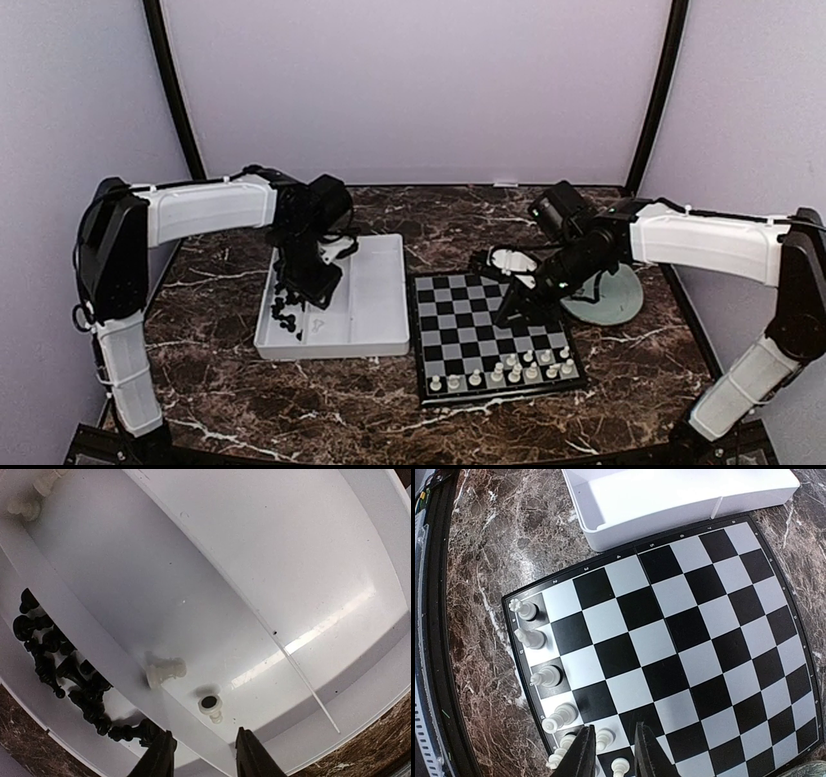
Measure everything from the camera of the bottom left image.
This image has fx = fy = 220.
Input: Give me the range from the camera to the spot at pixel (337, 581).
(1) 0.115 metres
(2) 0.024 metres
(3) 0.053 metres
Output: (1) 0.115 metres
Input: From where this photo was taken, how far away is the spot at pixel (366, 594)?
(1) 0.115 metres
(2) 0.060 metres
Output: (1) 0.115 metres
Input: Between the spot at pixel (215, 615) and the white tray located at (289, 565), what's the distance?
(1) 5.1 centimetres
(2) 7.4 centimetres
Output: (1) 5.1 centimetres
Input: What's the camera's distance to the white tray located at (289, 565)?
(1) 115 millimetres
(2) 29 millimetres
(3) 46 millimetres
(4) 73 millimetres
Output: (1) 115 millimetres
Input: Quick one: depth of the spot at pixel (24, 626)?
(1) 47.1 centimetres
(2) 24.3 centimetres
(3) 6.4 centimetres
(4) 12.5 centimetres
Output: (4) 12.5 centimetres
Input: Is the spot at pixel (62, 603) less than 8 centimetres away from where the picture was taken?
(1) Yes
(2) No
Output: (2) No
